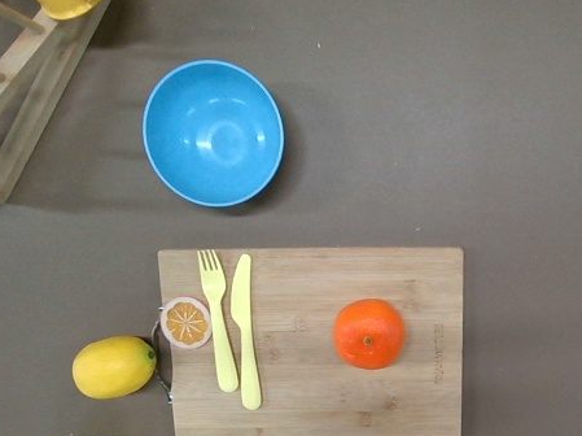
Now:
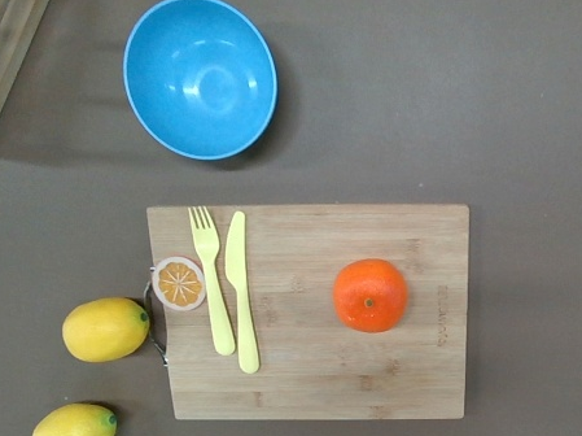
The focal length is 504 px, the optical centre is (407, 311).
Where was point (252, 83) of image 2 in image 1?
[260, 137]
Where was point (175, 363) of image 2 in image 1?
[179, 400]
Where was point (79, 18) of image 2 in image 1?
[104, 80]
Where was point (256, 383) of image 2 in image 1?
[257, 419]
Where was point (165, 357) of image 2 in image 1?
[170, 394]
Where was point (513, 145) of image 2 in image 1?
[504, 193]
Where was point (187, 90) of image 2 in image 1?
[200, 143]
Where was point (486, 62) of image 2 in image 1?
[477, 118]
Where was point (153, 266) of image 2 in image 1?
[162, 306]
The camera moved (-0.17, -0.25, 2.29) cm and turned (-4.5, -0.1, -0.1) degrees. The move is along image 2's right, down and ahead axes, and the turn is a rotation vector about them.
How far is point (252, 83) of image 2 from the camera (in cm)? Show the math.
Match in image 1: (260, 137)
Lens distortion: small
Without the rotation = (260, 137) rotated by (4.5, 0.1, 0.1) degrees = (257, 91)
Parallax in y = 91 - 83 = 8 px, too small to triangulate
Estimated depth ≈ 47.5 cm
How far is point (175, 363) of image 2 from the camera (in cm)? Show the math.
Match in image 1: (179, 400)
Lens distortion: small
Without the rotation = (179, 400) rotated by (4.5, 0.1, 0.1) degrees = (182, 359)
Parallax in x = 182 - 175 = 7 px, too small to triangulate
Estimated depth ≈ 55.2 cm
